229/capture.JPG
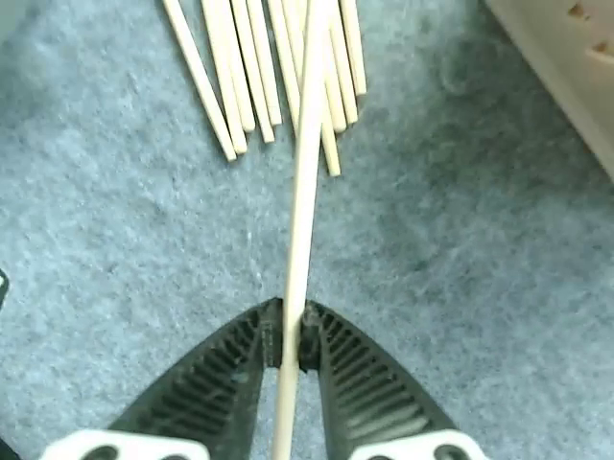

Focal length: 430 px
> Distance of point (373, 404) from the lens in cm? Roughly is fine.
9 centimeters
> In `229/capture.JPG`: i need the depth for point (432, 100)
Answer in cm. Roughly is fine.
18 centimeters
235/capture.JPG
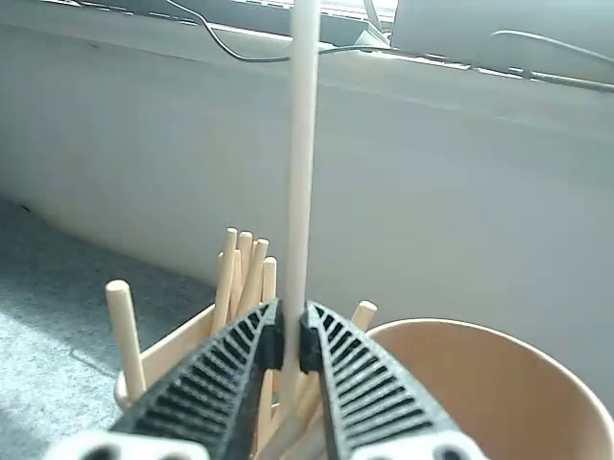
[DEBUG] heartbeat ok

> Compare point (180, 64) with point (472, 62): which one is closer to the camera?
point (472, 62)
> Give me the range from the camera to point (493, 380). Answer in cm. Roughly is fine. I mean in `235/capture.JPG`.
14 centimeters
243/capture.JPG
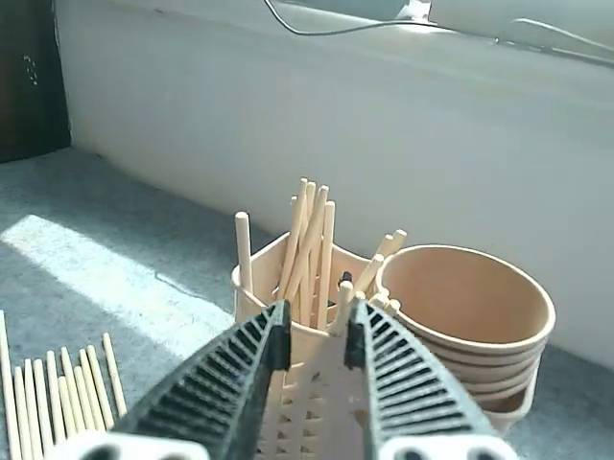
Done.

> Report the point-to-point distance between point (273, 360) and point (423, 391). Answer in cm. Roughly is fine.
4 centimeters
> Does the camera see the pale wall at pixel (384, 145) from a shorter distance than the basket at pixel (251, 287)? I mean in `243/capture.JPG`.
no
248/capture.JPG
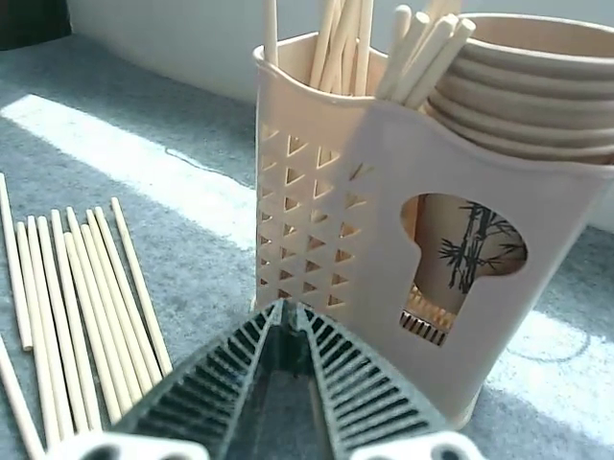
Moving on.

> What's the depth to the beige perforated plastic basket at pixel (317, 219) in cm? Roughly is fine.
20 centimeters
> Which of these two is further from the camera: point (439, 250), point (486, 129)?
point (439, 250)
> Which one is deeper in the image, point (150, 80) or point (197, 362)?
point (150, 80)
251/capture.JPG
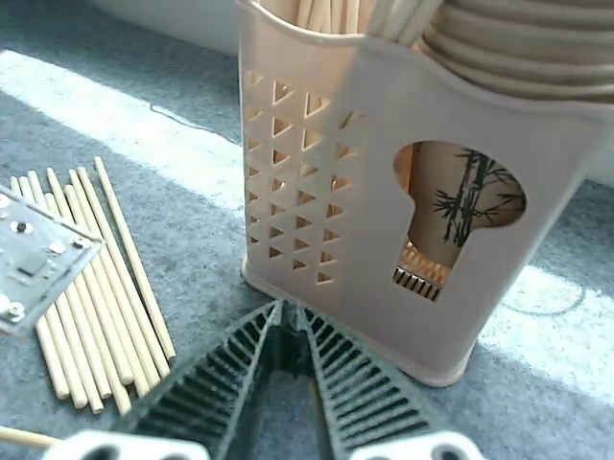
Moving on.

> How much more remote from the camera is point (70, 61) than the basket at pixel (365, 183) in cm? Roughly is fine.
28 centimeters
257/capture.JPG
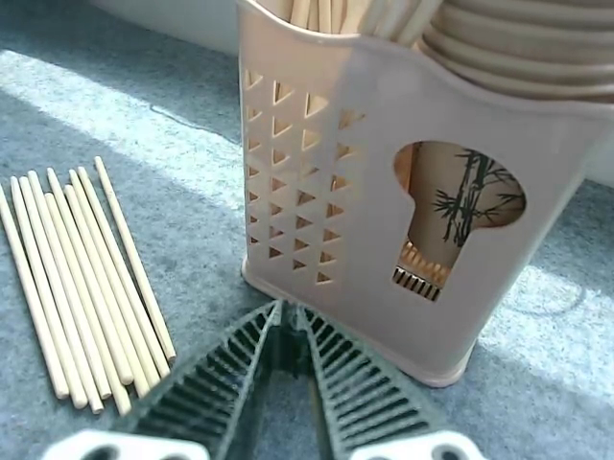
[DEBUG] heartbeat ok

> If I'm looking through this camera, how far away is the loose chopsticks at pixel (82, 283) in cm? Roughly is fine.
24 centimeters
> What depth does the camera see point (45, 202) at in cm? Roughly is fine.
29 centimeters
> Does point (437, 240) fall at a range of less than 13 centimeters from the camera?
no
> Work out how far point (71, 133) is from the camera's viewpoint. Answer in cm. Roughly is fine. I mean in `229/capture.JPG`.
18 centimeters
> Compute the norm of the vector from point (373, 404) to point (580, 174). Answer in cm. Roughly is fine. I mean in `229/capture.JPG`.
15 centimeters
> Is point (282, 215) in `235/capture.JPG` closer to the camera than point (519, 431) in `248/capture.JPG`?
no
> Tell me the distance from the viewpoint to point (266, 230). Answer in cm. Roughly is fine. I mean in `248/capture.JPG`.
22 centimeters
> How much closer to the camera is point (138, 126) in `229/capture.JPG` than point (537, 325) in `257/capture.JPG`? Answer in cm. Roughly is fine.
8 centimeters
